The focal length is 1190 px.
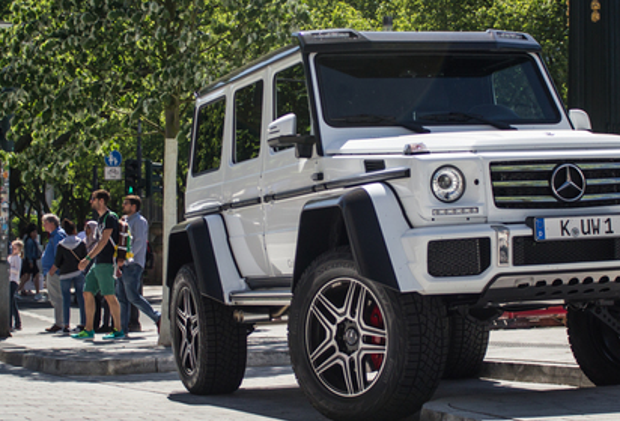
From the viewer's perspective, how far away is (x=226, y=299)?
8.45 m

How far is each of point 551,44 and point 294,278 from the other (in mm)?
25246

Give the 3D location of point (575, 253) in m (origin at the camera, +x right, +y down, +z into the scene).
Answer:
(1.47, 0.24, 6.56)

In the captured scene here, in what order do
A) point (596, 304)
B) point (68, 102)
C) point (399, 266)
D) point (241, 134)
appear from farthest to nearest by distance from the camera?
point (68, 102)
point (241, 134)
point (596, 304)
point (399, 266)

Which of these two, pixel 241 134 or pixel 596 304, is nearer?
pixel 596 304

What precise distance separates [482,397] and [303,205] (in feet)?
5.37

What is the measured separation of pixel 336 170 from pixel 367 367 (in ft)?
4.03

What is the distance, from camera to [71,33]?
46.1 feet

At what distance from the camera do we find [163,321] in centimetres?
1354

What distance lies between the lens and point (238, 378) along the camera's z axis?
9.13 m

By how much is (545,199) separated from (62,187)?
4240cm

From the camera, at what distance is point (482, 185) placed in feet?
21.2

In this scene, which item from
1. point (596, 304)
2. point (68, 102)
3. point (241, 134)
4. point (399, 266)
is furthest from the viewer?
point (68, 102)

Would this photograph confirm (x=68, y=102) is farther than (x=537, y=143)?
Yes

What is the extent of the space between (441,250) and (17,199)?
49105 mm

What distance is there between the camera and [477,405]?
679cm

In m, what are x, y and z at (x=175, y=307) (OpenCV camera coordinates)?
(-1.07, 0.77, 9.51)

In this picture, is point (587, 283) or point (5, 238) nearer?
point (587, 283)

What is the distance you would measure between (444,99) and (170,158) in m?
6.94

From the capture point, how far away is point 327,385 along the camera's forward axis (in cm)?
702

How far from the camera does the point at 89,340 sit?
15832 mm

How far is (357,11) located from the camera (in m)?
47.7

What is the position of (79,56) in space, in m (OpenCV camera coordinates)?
(-2.77, -1.85, 14.35)
